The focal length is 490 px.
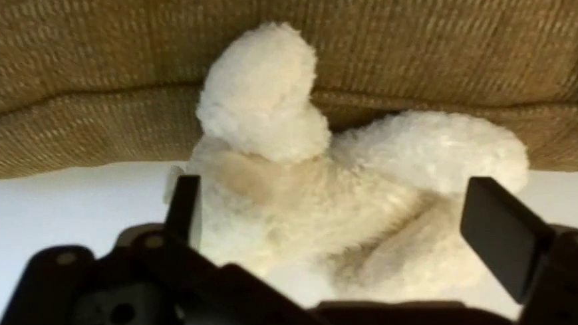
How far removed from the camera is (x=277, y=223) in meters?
0.217

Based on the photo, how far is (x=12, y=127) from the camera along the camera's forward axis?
0.721 feet

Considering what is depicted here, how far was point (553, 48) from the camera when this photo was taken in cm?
20.9

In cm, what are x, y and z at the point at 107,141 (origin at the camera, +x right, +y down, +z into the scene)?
(-10.0, -1.2, 26.0)

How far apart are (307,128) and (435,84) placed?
0.197 feet

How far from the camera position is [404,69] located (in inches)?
8.27

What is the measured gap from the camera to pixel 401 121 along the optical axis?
21.8 cm

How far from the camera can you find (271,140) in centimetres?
19.3

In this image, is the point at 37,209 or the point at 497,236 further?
the point at 37,209

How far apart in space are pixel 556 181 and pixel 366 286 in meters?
0.283

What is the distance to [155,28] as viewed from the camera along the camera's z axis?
191 millimetres

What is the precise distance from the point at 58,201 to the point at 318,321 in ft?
1.201

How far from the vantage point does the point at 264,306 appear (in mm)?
87

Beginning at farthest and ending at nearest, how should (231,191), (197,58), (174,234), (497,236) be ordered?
(197,58)
(231,191)
(497,236)
(174,234)

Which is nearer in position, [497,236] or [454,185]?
[497,236]

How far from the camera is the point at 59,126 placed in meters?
0.229

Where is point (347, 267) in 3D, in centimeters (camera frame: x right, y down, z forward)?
(2.6, 4.8, 23.3)

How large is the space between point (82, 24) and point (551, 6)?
0.182m

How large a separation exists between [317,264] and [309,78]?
0.101m

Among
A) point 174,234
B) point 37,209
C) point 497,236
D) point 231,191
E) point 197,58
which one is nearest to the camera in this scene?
point 174,234

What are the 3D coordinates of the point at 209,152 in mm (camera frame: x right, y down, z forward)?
(-32, -4, 194)

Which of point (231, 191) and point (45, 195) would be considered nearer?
point (231, 191)
